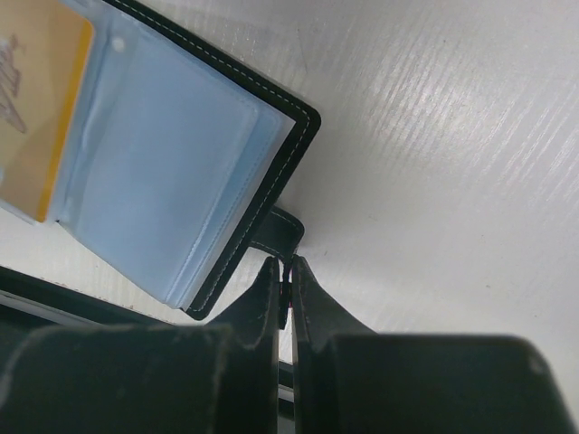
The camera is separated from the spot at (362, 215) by 14.9 cm.
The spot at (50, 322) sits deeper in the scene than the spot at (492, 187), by 6.2 cm.
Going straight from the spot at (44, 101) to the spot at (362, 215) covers 13.3 cm.
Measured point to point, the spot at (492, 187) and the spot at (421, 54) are 5.9 cm apart.
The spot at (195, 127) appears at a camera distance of 13.2 cm.
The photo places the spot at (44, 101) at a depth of 13.4 cm.
